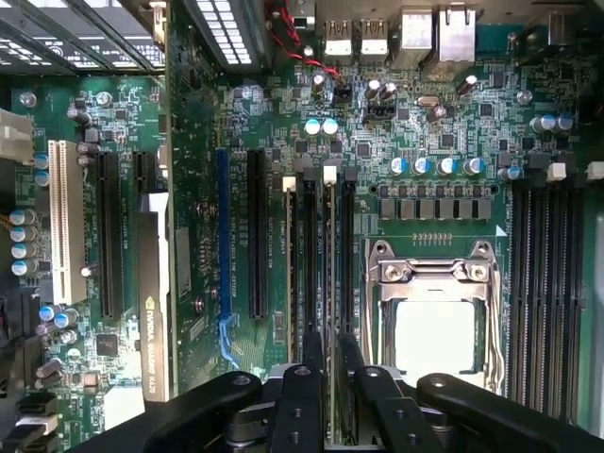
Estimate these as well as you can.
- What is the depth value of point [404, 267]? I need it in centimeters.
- 20.1 cm
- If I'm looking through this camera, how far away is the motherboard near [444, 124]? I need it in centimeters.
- 20.1 cm
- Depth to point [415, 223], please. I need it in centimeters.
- 20.3 cm
